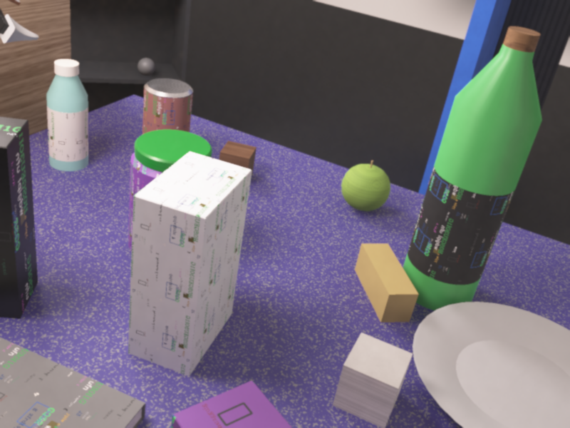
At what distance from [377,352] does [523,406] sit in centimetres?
16.0

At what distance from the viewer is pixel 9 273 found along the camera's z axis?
1.872 ft

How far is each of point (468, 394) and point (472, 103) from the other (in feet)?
0.924

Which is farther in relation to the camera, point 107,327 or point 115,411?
point 107,327

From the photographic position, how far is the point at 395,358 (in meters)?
0.559

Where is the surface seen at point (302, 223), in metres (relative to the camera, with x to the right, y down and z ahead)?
(0.023, 0.013, 0.833)

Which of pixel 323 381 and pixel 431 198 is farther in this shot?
pixel 431 198

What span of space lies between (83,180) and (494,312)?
21.68 inches

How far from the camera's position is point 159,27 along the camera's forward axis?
83.02 inches

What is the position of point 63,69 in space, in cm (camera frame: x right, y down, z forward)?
(-28.3, -18.4, 79.5)

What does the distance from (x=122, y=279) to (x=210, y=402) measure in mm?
261

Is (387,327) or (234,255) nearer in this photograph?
(234,255)

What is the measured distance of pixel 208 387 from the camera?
562 mm

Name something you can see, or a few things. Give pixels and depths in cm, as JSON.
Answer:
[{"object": "box", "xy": [185, 259], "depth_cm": 50.8}, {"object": "cube", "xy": [372, 379], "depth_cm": 53.4}, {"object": "bottle", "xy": [475, 175], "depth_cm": 62.7}]

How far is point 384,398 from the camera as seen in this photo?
1.763 ft

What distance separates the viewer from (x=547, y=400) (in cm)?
60.9

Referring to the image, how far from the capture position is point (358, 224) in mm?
855

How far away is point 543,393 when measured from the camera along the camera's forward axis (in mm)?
617
